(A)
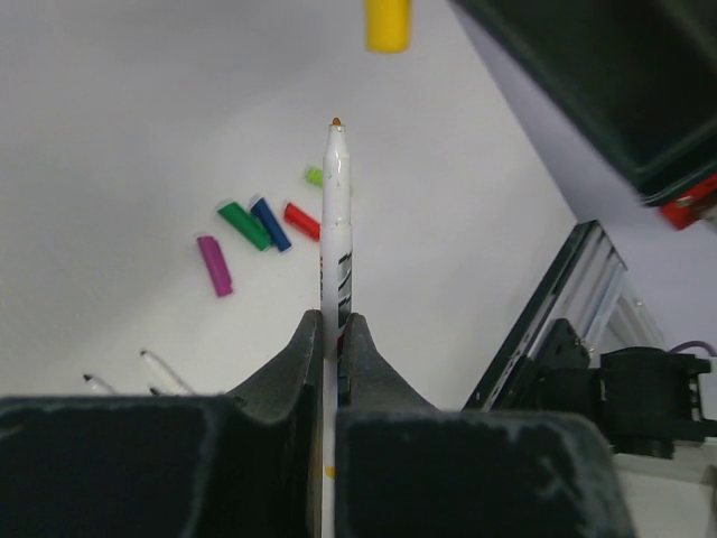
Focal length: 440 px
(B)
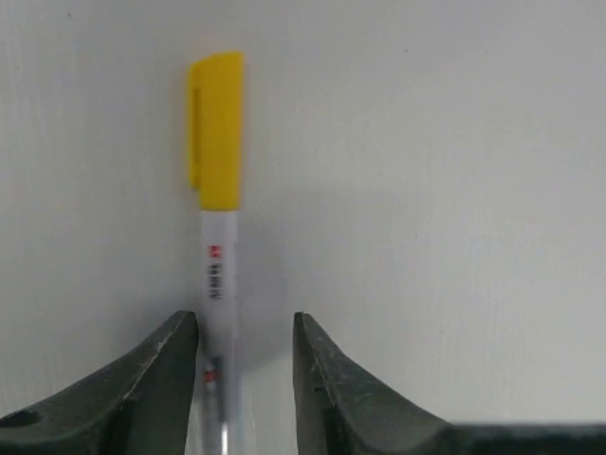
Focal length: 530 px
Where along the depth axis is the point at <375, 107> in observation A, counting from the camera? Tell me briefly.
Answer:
Close to 421 mm.
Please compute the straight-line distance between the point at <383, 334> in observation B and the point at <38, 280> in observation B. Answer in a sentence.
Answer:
The distance is about 112 mm.
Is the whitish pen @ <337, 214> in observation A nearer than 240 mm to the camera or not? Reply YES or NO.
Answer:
YES
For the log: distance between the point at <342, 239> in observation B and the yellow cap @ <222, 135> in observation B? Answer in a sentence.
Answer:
The distance is about 53 mm.
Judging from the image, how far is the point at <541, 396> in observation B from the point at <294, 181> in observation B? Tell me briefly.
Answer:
Just about 151 mm.
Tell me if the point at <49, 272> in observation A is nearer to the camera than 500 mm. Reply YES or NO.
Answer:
YES
